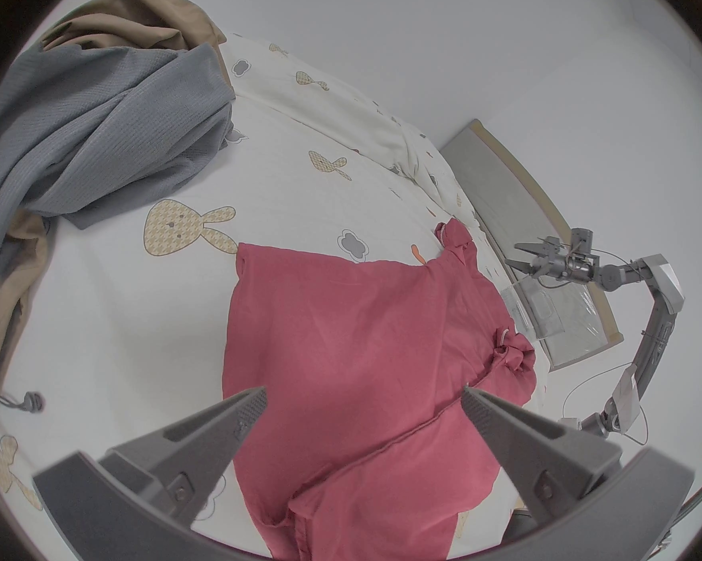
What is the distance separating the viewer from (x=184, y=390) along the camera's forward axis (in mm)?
94

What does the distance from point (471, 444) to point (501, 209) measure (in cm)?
118.8

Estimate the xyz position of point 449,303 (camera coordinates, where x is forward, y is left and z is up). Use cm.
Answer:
(30.9, -15.7, -3.6)

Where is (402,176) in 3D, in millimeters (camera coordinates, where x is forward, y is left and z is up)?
(566, -150, 309)

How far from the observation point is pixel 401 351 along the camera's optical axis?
0.650 ft

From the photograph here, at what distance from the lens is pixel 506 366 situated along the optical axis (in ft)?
1.10

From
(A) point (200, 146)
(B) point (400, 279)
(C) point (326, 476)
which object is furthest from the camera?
(B) point (400, 279)

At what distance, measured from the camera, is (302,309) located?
16.2 centimetres

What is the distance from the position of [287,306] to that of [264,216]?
10.2 centimetres

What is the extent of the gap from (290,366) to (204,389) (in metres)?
0.06

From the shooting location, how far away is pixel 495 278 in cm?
67.6

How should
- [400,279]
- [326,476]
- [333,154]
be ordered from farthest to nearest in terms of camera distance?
[333,154] > [400,279] > [326,476]

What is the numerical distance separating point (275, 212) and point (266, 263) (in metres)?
0.08

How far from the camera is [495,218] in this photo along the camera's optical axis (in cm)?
97.3

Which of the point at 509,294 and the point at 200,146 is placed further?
the point at 509,294

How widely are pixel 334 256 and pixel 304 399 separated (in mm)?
134

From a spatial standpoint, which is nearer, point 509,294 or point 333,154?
point 333,154

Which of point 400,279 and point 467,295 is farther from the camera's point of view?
point 467,295

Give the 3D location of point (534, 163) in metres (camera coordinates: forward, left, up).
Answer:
(0.861, -1.069, 0.711)

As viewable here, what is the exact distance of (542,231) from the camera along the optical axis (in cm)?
78.0

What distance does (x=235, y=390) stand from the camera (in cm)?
10.5

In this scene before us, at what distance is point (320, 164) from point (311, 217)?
143 mm

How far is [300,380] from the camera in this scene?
132mm
